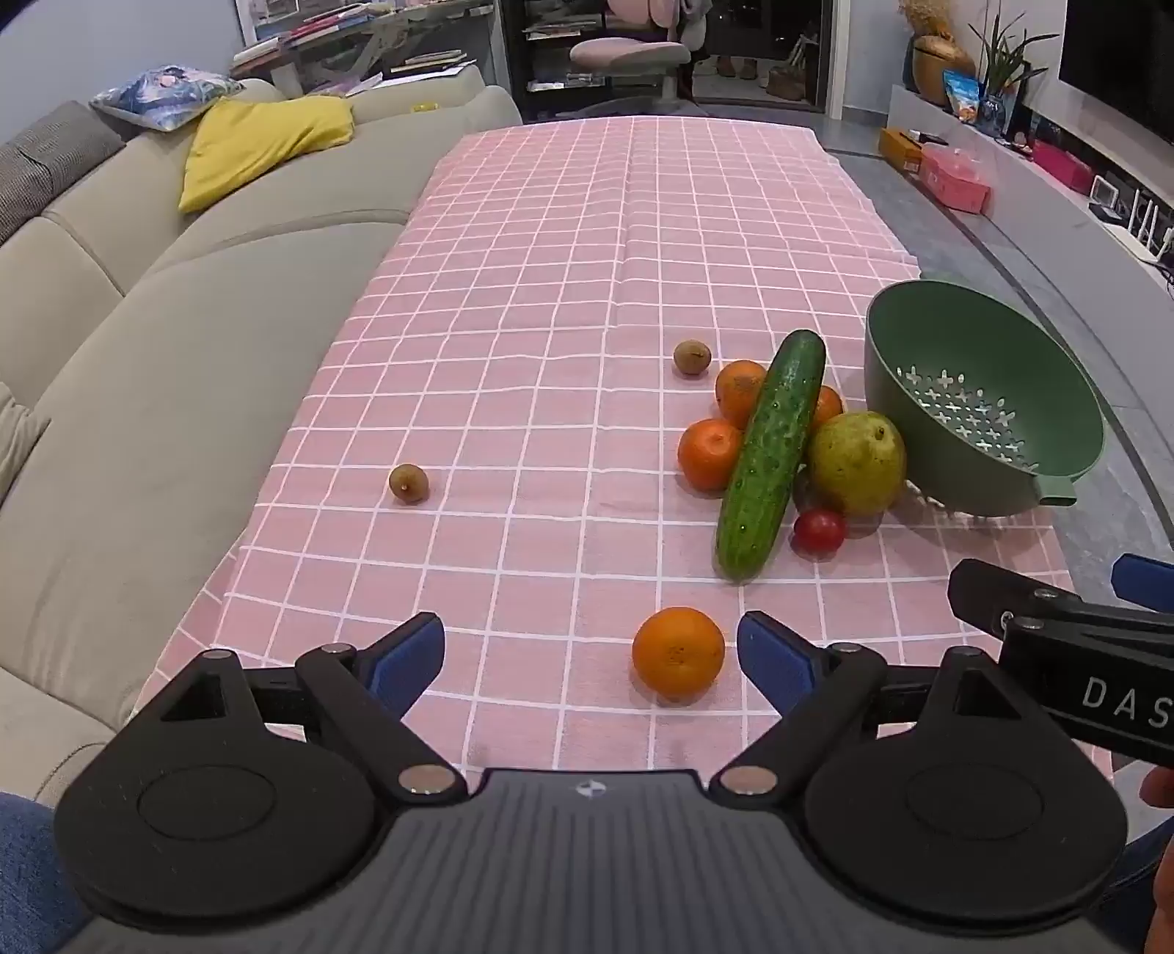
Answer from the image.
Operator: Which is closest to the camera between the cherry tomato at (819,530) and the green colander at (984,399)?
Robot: cherry tomato
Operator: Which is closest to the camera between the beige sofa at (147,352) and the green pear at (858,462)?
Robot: green pear
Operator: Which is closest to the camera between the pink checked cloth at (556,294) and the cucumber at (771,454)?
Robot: cucumber
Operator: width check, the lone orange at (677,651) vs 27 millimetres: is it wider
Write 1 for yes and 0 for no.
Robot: 1
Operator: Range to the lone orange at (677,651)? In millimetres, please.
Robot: 265
